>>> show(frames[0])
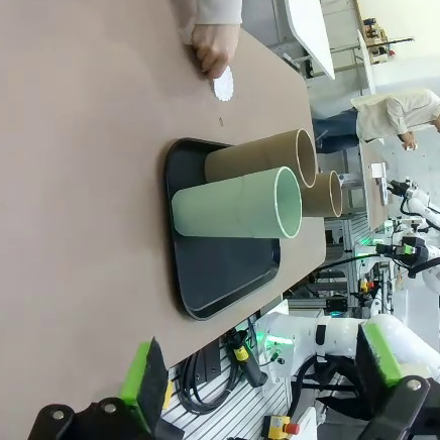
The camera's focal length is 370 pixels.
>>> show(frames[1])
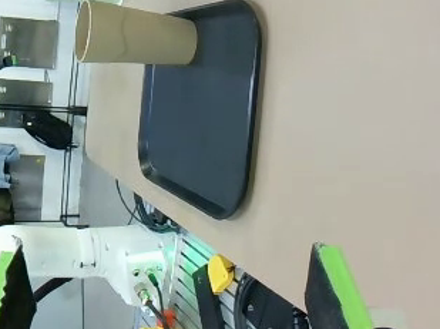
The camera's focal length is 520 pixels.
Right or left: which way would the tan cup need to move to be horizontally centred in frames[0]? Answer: left
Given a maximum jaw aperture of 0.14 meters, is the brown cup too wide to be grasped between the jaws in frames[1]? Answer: no
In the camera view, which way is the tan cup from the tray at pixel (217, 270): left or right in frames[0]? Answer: right
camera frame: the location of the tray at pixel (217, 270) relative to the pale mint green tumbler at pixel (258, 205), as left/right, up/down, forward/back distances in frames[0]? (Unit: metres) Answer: left 0.061, down 0.106, forward 0.163
